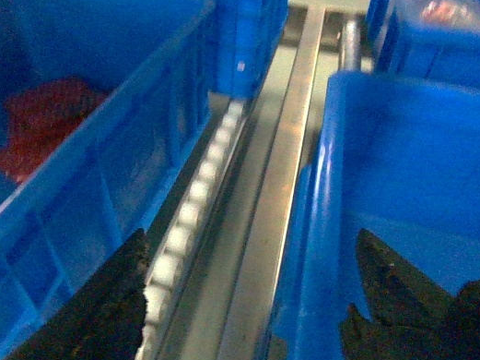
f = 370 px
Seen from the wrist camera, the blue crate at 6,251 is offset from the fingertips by 0.118 m left.
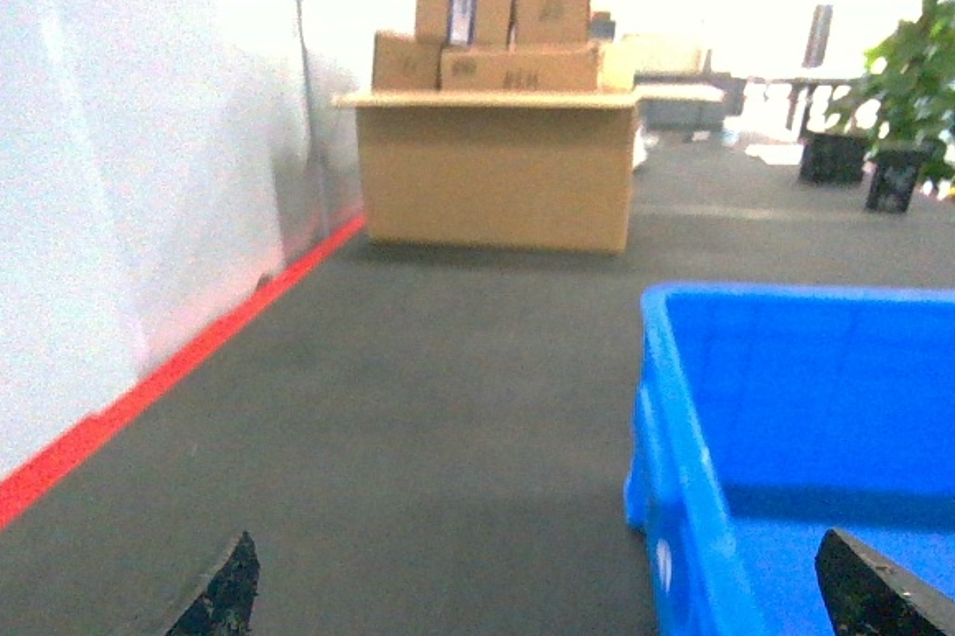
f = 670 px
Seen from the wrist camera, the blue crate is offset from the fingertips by 0.225 m right.
